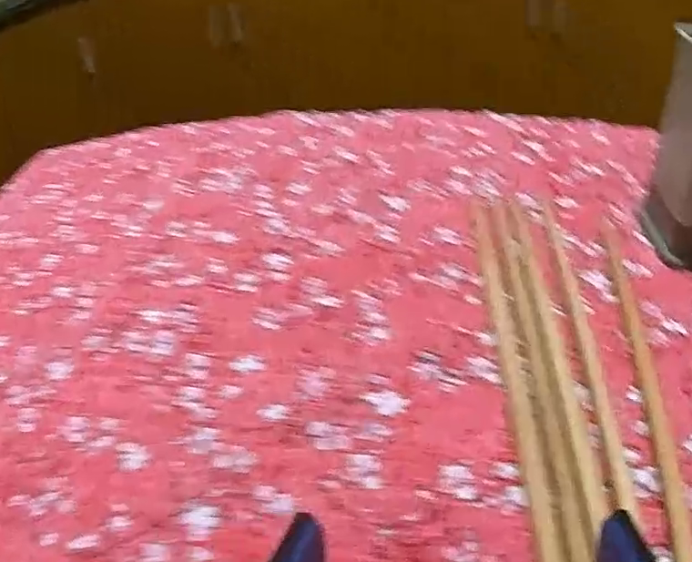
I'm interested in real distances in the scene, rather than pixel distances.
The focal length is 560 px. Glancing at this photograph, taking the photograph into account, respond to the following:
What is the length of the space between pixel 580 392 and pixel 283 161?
9.17 inches

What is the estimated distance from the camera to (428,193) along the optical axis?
30.0cm

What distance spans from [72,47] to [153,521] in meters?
1.57

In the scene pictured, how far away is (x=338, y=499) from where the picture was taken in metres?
0.16

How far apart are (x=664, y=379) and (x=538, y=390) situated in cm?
5.2

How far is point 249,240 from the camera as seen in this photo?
0.926 ft

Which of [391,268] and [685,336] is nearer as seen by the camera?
[685,336]

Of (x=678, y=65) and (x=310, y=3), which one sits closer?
(x=678, y=65)

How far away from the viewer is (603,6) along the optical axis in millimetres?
1147

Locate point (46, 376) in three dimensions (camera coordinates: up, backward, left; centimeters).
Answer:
(-3.5, -22.3, 13.6)

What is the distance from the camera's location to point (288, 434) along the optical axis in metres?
0.18

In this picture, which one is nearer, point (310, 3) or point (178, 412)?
point (178, 412)

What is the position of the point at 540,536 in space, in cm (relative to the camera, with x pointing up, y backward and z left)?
(-7.2, -14.1, -5.4)

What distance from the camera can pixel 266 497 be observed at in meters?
0.17

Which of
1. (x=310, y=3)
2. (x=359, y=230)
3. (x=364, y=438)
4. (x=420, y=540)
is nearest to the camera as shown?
(x=420, y=540)

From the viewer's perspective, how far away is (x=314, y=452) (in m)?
0.18

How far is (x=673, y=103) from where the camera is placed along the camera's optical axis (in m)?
0.22

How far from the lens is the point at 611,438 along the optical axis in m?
0.16

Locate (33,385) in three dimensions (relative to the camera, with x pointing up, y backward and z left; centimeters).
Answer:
(-3.8, -22.0, 14.2)

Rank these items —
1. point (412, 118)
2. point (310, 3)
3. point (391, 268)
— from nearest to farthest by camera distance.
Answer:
point (391, 268) → point (412, 118) → point (310, 3)

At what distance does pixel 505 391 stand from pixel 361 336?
6.1 cm

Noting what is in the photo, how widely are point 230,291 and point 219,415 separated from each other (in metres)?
0.07

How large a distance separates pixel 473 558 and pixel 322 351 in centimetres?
9.9
